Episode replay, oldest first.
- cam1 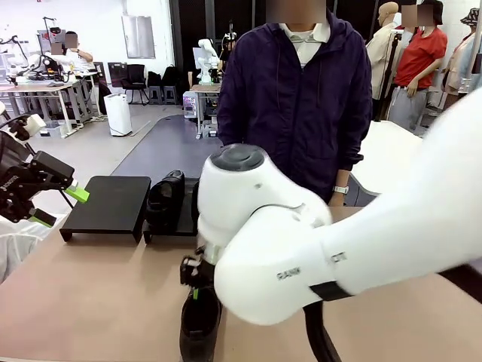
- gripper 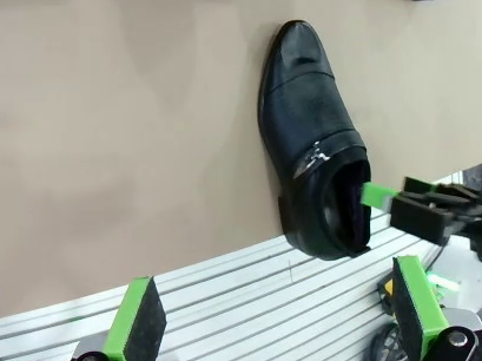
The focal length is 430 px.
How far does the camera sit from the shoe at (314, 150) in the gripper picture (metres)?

0.443

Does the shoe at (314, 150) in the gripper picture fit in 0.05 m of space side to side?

no

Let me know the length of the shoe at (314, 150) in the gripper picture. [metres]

0.267

